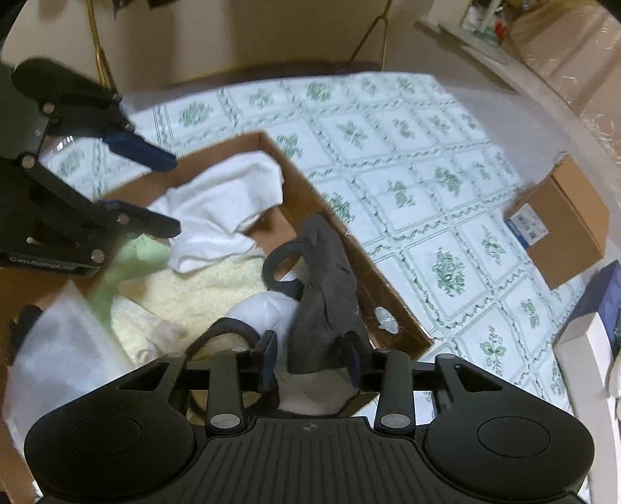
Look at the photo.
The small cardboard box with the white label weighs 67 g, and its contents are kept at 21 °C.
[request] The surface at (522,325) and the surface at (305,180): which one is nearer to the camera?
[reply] The surface at (305,180)
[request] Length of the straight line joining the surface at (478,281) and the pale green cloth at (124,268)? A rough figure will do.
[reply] 33 centimetres
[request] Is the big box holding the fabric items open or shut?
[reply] Open
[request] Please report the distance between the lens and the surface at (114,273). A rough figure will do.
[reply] 20 centimetres
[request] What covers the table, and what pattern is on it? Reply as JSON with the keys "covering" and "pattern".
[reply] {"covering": "tablecloth", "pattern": "green plants in a grid of squares"}
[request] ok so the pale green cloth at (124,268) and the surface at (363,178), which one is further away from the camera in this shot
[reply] The surface at (363,178)
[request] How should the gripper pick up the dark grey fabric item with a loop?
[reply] Pinch a fold and lift gently.
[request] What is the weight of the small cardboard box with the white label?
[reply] 67 g
